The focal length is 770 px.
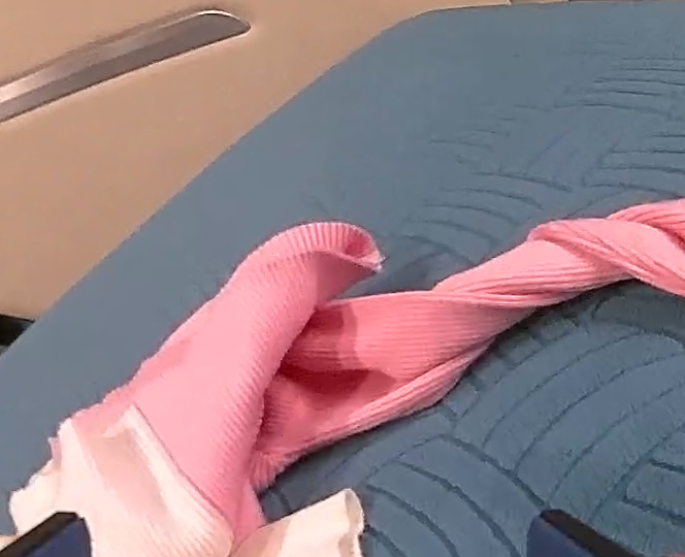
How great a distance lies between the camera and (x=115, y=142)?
45.88 inches

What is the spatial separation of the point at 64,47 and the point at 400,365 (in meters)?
0.966

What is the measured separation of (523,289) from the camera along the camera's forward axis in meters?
0.322

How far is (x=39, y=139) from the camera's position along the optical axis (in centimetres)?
113.4

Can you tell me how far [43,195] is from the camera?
116.3 centimetres

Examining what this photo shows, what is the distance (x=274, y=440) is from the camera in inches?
13.99

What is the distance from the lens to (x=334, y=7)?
46.20 inches

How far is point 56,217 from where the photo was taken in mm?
1180

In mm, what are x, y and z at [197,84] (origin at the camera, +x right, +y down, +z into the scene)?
(-223, -308, 1165)

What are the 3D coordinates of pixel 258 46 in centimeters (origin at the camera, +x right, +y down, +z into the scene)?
(-12.9, -36.7, 117.0)

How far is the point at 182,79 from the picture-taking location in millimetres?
1159

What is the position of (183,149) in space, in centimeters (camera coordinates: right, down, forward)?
(-25.0, -20.8, 119.2)

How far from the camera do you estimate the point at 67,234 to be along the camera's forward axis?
119.3cm
